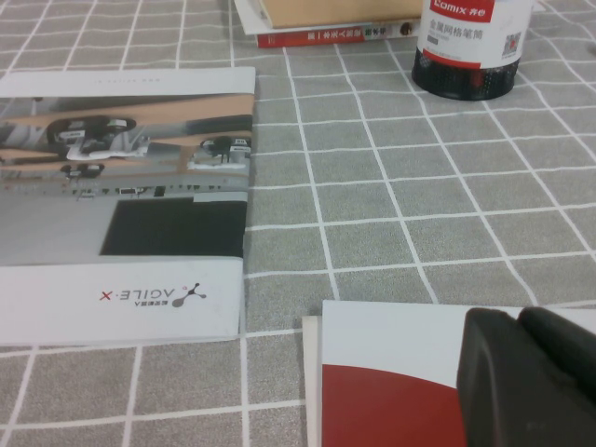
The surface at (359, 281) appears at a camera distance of 29.8 centimeters.
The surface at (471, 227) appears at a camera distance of 33.0 centimeters.
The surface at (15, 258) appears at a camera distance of 31.2 centimeters.
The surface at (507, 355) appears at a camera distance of 9.0 centimeters.
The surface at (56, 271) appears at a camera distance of 30.5 centimeters.
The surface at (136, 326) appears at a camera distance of 27.6 centimeters.
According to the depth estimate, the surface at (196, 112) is 42.9 centimeters from the camera.
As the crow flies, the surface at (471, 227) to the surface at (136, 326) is 19.4 centimeters.
